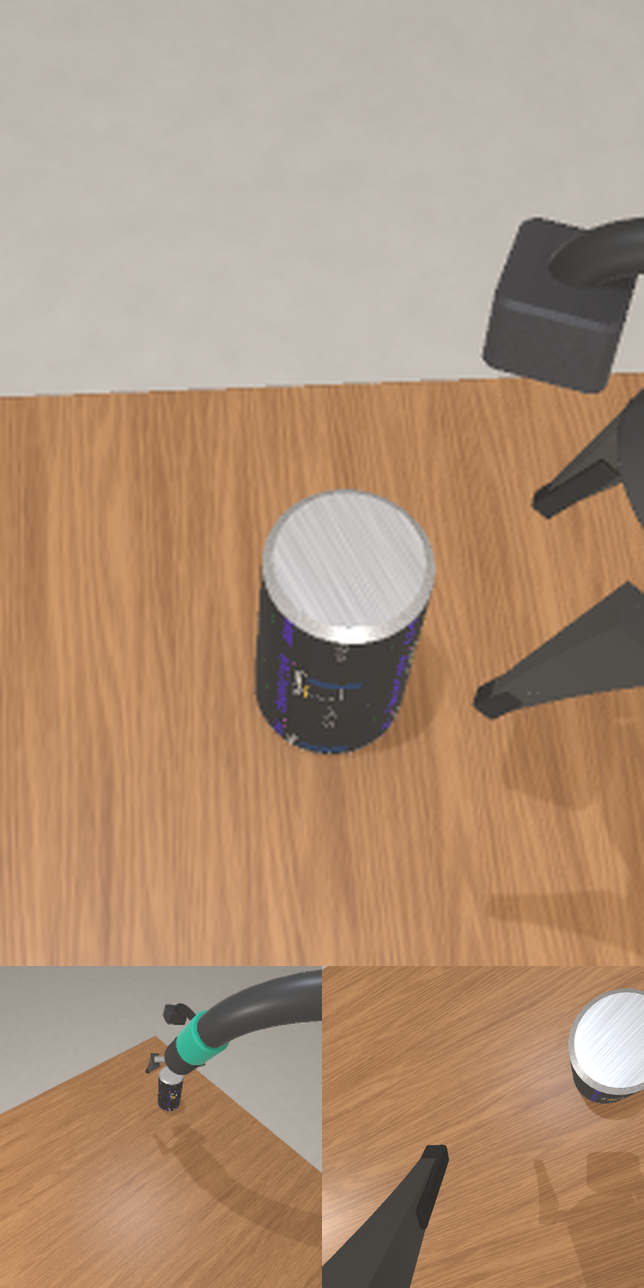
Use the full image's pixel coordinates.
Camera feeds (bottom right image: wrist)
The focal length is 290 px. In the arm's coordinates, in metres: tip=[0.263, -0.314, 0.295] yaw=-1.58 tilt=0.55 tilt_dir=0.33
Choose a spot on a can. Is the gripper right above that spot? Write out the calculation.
Can: pixel (621, 1044)
Going straight down, the gripper lands at: (567, 1130)
Offset right in the picture ≈ 0.037 m
Offset up in the picture ≈ 0.058 m
Picture right, in the arm's axes = (cos(yaw), sin(yaw)) = (cos(-1.58), sin(-1.58)) = (-0.009, -1.000)
Picture up, in the arm's axes = (-sin(yaw), cos(yaw)) = (1.000, -0.009)
Move = offset right * picture right + offset up * picture up = 0.037 * (-0.009, -1.000) + 0.058 * (1.000, -0.009) = (0.058, -0.038) m
Goal = tip + move = (0.263, -0.314) + (0.058, -0.038) = (0.321, -0.352) m
Length of the move = sqrt(0.058^2 + (-0.038)^2) = 0.069 m
Lined up (within 0.02 m)? 0.069 >= 0.02, so no
